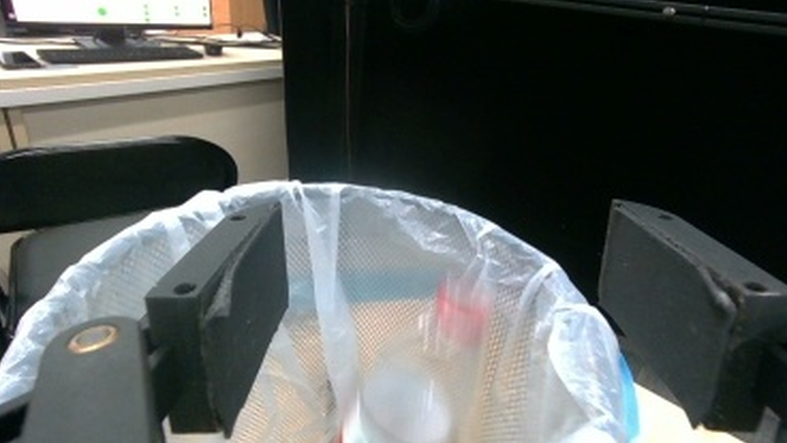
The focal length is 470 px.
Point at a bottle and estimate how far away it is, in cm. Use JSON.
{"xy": [407, 418], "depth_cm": 34.4}
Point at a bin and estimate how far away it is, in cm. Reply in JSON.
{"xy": [379, 240], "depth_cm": 30.6}
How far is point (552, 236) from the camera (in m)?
1.333
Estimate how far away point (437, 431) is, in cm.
33.3
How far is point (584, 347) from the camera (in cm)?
19.2
